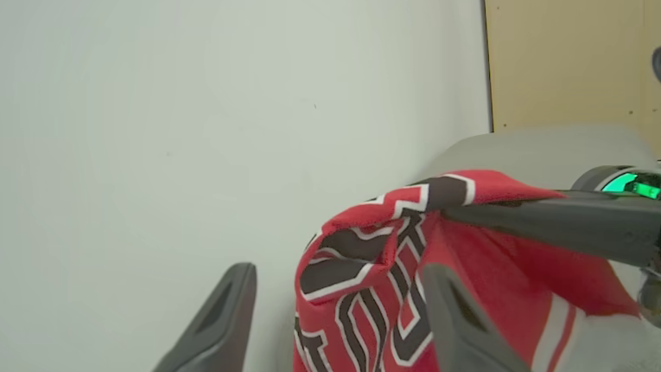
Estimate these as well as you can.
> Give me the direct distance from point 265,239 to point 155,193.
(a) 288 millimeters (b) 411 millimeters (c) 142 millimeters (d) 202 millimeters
d
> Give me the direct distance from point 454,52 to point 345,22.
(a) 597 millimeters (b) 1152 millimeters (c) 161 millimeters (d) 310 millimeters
a
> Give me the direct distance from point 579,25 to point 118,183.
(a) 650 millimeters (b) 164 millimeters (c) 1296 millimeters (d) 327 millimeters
c
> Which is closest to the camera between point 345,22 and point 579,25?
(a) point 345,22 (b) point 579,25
a
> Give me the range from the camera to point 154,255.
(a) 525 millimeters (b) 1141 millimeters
a
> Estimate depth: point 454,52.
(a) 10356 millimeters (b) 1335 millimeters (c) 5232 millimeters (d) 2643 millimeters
b
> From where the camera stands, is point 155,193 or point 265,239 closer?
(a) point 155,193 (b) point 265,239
a
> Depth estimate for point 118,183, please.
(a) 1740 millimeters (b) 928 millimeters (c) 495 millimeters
c
